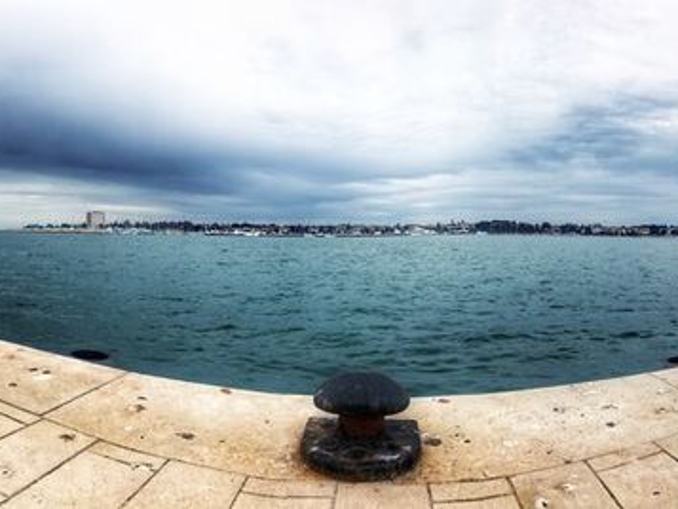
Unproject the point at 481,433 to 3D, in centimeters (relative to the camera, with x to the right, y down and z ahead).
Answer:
(105, 130, 513)

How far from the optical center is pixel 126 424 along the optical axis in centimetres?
536

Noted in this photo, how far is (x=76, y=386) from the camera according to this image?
6393 millimetres

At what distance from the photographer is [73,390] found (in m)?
6.26

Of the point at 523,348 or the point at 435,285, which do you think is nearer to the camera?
the point at 523,348

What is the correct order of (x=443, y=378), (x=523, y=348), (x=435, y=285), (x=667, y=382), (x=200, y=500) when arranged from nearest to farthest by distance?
(x=200, y=500)
(x=667, y=382)
(x=443, y=378)
(x=523, y=348)
(x=435, y=285)

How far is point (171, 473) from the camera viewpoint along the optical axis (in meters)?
4.46

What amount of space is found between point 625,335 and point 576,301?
8.84m

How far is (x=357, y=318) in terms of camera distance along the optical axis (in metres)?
20.0

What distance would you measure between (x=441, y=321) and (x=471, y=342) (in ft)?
11.7

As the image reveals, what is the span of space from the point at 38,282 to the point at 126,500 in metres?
34.2

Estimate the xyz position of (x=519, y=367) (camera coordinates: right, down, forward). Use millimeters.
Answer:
(3208, 1988, 12429)

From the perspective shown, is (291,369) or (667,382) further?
(291,369)

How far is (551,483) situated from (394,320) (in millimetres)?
15214

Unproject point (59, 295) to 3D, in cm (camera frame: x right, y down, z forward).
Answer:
(-1040, 153, 2739)

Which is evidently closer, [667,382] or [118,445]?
[118,445]

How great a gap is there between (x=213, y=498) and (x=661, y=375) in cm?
465

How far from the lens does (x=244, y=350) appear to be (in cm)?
1452

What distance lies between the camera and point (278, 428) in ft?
17.5

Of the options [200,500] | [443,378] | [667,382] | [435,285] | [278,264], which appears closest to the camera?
[200,500]

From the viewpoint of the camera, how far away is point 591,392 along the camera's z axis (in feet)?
20.1

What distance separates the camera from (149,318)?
19.9m

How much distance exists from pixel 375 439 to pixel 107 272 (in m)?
42.4
